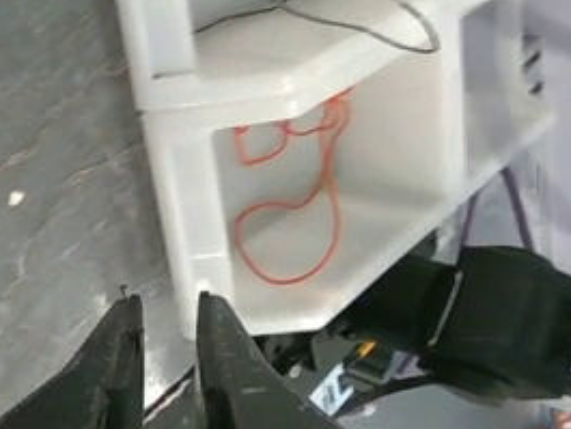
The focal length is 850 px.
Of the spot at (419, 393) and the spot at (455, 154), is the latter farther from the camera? No.
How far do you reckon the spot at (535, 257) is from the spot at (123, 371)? 42 cm.
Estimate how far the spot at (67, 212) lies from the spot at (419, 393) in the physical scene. 41 cm.
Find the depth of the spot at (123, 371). 11 cm.
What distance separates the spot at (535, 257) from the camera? 49 cm.
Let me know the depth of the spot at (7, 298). 36 cm.
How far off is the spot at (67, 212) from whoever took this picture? 38 cm.
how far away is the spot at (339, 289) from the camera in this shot 43 cm.
